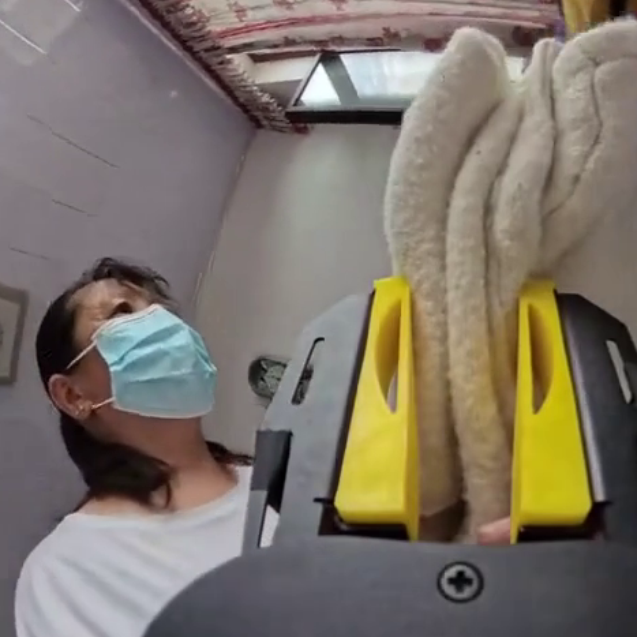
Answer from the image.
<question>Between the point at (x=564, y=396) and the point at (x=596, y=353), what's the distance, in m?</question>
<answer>0.015 m.</answer>
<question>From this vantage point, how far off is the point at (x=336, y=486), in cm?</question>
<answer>7.0 cm.</answer>
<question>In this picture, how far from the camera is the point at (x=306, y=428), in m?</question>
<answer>0.081 m.</answer>
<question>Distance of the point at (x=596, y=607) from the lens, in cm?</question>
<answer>3.4 cm.</answer>
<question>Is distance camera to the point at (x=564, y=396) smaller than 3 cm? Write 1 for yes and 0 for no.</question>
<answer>0</answer>
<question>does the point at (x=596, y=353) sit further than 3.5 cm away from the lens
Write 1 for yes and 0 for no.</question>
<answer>1</answer>
